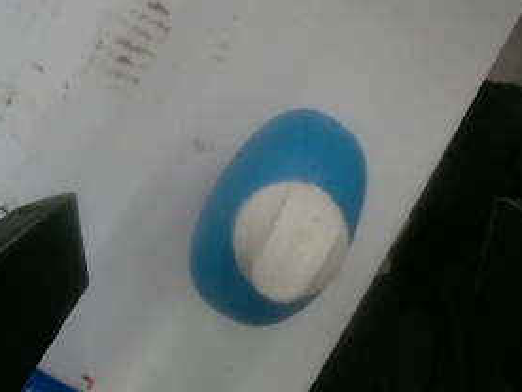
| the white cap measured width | 0.031m |
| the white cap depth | 0.107m |
